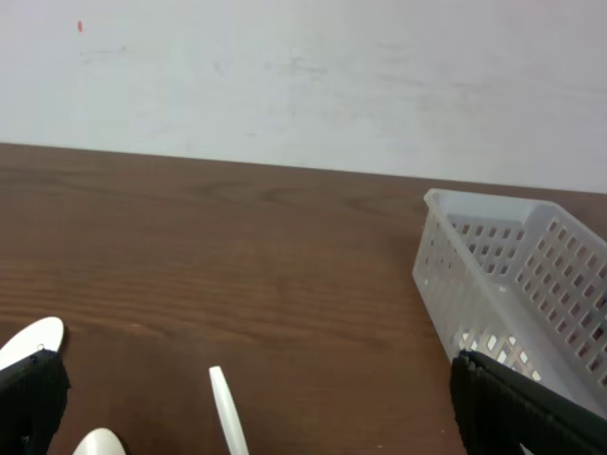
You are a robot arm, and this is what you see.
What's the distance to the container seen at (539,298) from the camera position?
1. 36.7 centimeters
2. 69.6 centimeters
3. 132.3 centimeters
1
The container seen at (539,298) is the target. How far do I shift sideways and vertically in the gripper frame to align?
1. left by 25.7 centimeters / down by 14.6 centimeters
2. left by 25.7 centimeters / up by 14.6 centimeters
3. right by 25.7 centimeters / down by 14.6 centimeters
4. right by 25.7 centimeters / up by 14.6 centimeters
3
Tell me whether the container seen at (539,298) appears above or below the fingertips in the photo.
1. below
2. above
2
